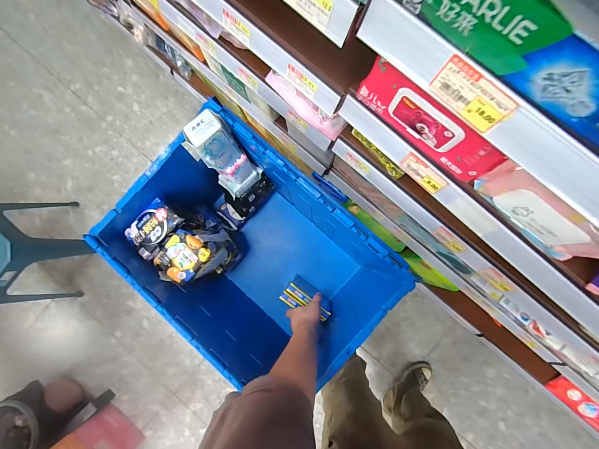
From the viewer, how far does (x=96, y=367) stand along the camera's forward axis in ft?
4.864

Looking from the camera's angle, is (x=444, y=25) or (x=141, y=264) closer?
(x=444, y=25)

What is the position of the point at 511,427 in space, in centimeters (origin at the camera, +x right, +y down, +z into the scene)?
(111.8, 107.3, 143.8)

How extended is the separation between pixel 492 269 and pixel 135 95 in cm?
182.3

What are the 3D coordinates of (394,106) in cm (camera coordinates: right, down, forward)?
(12.6, -15.5, 36.0)

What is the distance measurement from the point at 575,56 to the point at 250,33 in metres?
0.447

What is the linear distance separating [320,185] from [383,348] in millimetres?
943

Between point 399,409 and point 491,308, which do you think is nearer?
point 491,308

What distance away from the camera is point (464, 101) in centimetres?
25.0

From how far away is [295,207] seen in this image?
0.928 metres

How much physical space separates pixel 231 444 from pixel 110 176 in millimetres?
1704

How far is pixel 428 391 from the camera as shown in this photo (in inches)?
53.35

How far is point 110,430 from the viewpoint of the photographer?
1351mm

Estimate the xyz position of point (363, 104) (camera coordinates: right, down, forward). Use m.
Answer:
(0.095, -0.179, 0.406)

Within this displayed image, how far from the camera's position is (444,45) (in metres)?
0.232

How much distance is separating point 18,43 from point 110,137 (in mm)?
879

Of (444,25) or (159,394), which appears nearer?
(444,25)

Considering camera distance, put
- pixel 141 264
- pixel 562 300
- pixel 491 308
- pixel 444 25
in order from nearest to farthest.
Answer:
1. pixel 444 25
2. pixel 562 300
3. pixel 141 264
4. pixel 491 308

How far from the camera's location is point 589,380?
78.9cm

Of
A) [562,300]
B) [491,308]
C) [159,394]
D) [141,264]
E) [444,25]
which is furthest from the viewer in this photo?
[159,394]

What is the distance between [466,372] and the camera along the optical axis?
1.386 meters

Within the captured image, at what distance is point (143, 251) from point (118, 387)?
1372mm

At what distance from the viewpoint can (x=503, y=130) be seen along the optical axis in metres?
0.246
